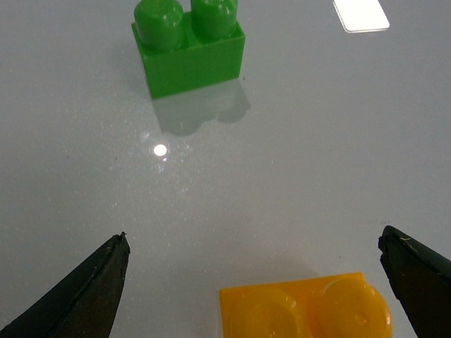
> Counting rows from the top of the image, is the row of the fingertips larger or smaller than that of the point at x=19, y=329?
smaller
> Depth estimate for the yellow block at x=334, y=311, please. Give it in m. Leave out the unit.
0.106
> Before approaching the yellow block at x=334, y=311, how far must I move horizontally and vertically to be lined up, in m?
right: 0.032, down: 0.028
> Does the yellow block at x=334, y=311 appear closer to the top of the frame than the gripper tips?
no
